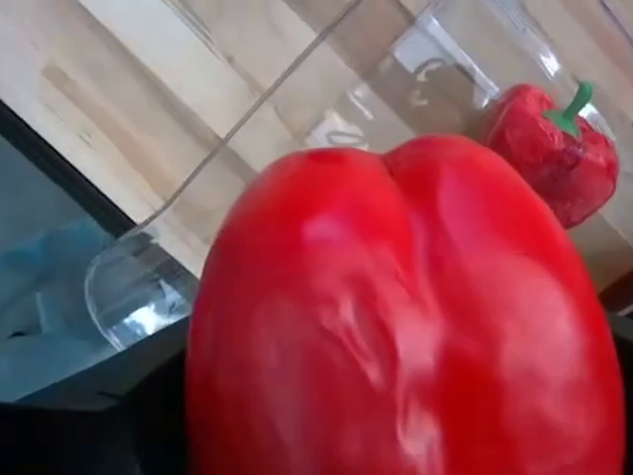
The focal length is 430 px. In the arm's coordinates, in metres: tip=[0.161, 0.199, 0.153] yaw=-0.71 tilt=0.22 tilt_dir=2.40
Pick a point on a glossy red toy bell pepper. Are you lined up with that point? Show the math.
Glossy red toy bell pepper: at (406, 304)
Where the gripper would land: (436, 178)
Gap right in the image ≈ 0.005 m (measured parallel to the ground, though from here the point appears left of the landing spot)
Gap up in the image ≈ 0.024 m (measured parallel to the ground, though from here the point appears below the landing spot)
Image right, in the arm's axes = (cos(yaw), sin(yaw)) = (cos(-0.71), sin(-0.71)) = (0.758, -0.652)
Image up, in the arm's axes = (-sin(yaw), cos(yaw)) = (0.652, 0.758)
Move = gap right * image right + gap up * image up = 0.005 * (0.758, -0.652) + 0.024 * (0.652, 0.758) = (0.019, 0.015) m
New position = tip + move = (0.161, 0.199) + (0.019, 0.015) = (0.180, 0.214) m
Length of the move = sqrt(0.019^2 + 0.015^2) = 0.024 m
Lined up (within 0.02 m)? 0.024 >= 0.02, so no
